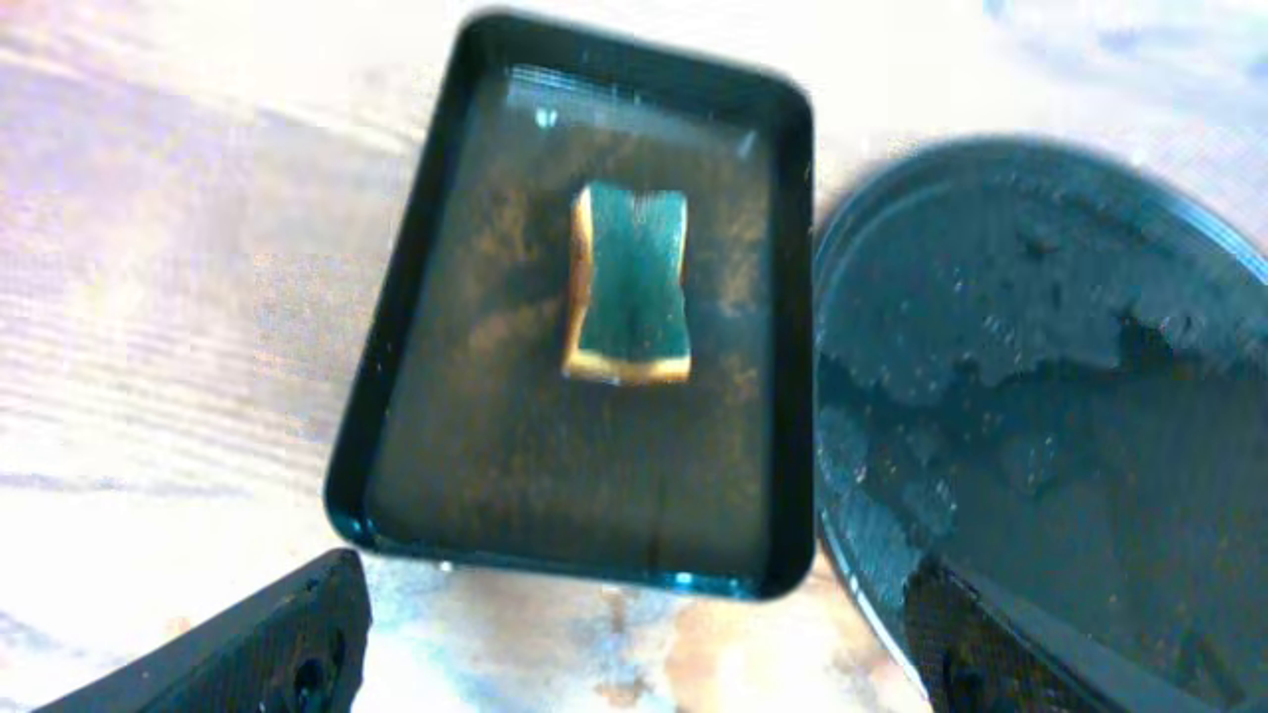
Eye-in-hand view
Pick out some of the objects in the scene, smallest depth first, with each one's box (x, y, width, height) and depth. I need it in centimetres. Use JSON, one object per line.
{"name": "black rectangular tray", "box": [325, 14, 489, 584], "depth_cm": 27.6}
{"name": "green sponge", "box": [563, 182, 128, 202], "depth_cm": 28.4}
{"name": "black round plate", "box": [814, 139, 454, 566], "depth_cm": 35.1}

